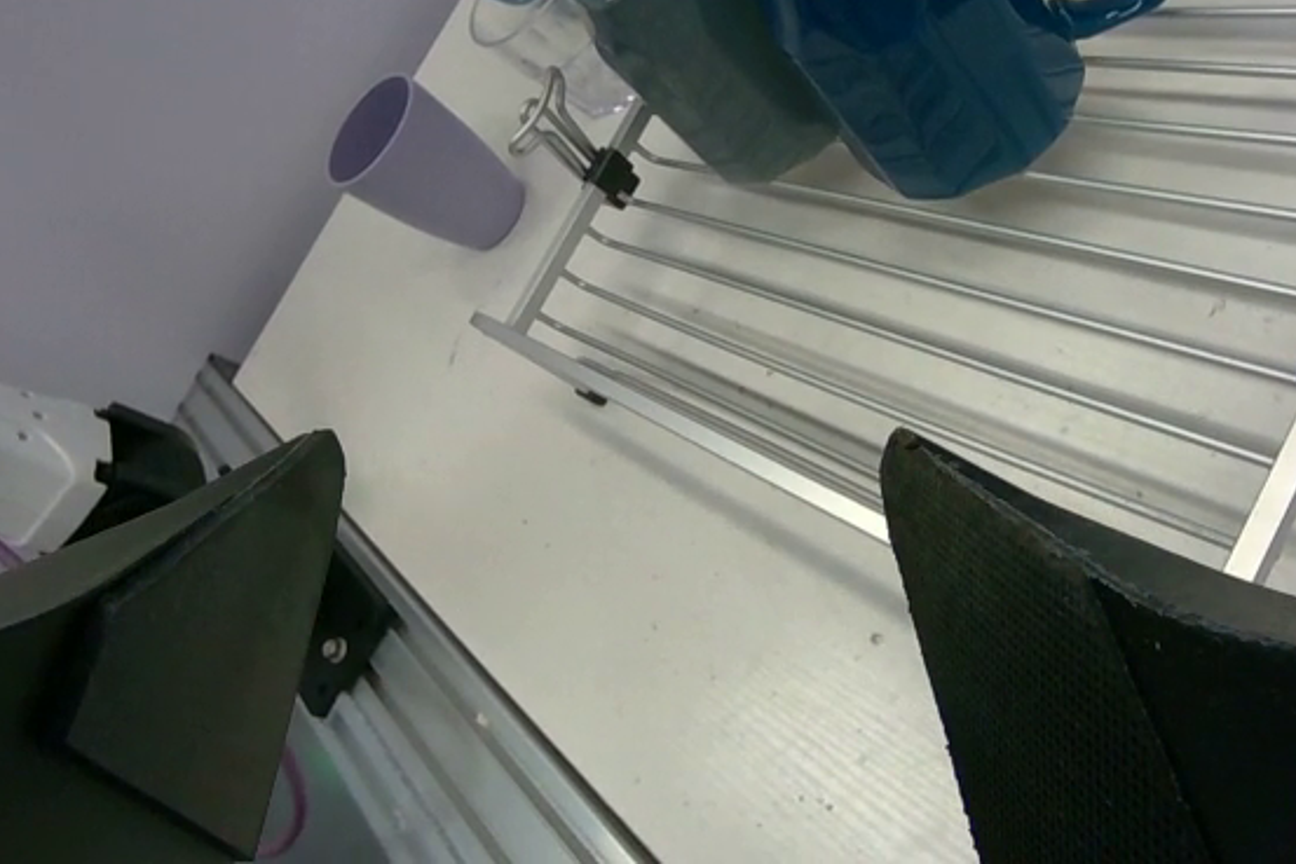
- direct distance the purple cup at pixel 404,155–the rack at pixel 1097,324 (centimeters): 35.9
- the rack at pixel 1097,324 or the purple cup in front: rack
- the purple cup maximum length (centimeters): 12.1
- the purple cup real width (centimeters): 6.8
